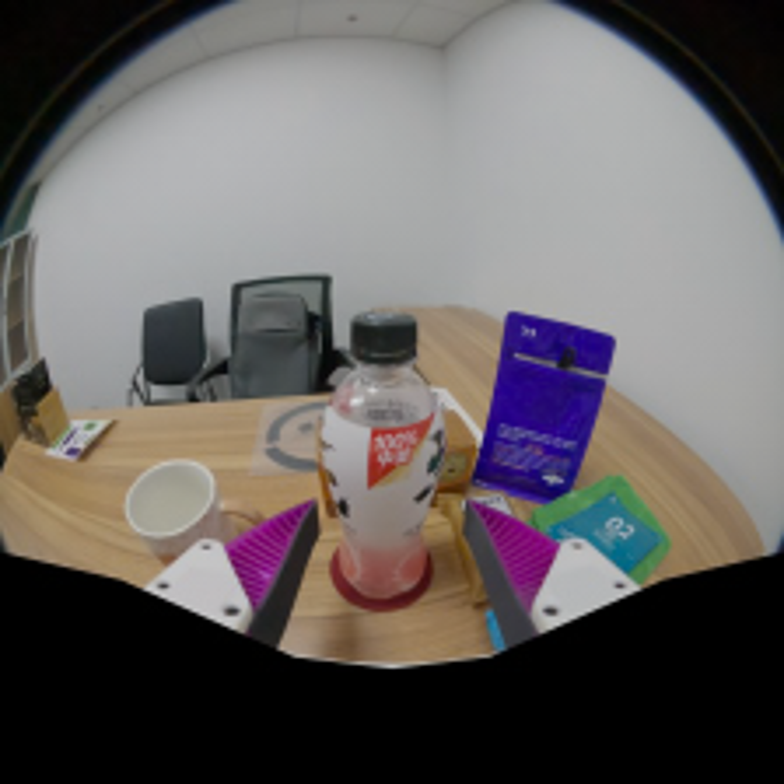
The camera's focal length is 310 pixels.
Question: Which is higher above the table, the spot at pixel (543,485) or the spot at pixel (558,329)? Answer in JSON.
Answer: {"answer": "spot at pixel (558,329)"}

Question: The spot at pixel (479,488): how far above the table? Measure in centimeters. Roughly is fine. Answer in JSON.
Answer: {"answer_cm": 0}

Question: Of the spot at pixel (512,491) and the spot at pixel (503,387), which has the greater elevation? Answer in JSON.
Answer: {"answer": "spot at pixel (503,387)"}

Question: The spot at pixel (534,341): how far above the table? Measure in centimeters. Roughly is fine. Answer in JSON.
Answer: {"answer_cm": 17}

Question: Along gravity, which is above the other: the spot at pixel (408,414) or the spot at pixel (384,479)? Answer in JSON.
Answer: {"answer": "spot at pixel (408,414)"}

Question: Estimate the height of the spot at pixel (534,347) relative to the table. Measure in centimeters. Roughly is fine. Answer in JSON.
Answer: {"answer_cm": 16}

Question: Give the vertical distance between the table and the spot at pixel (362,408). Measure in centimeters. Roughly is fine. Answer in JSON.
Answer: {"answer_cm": 18}

